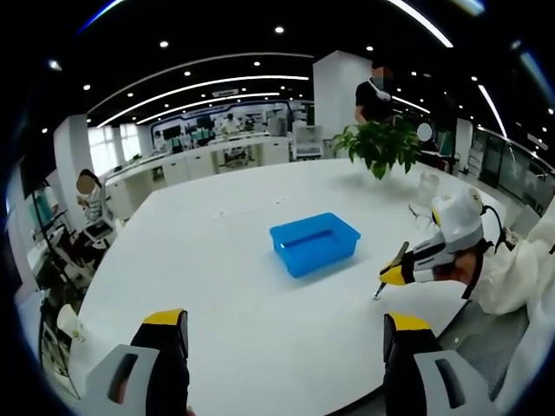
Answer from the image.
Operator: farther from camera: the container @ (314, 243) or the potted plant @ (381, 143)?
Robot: Farther: the potted plant
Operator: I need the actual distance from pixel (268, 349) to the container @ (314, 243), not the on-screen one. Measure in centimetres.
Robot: Roughly 25.8cm.
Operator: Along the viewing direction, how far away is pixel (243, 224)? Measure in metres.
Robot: It's roughly 0.510m from the lens.
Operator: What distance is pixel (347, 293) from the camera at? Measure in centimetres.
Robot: The depth is 29.8cm.
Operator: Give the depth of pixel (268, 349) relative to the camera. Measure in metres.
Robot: 0.219m from the camera.
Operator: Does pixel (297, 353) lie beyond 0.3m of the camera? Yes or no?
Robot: No
